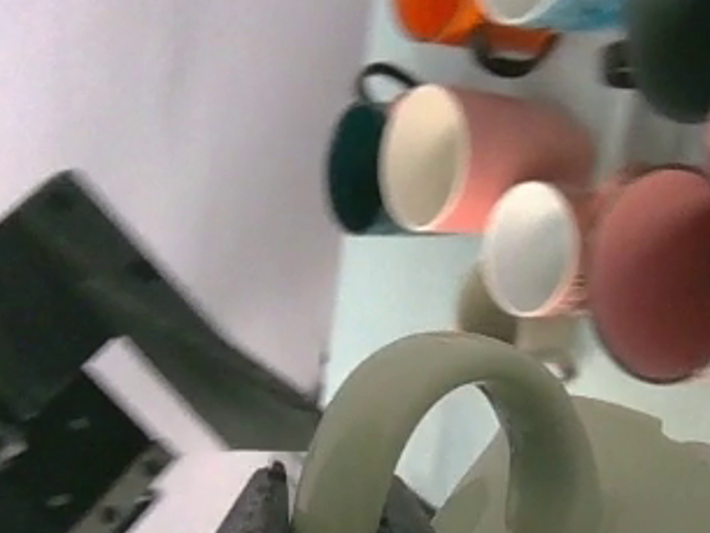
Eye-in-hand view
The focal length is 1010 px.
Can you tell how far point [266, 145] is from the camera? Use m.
Its depth is about 0.891 metres.
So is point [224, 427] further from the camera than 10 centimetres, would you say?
yes
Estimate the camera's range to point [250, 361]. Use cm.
Maybe 27.2 centimetres.
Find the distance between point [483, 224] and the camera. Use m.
It's about 0.566 metres away.
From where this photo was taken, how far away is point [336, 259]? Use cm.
95.1 centimetres from the camera.
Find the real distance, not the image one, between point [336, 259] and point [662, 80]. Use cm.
Around 52.9 centimetres, point to point.
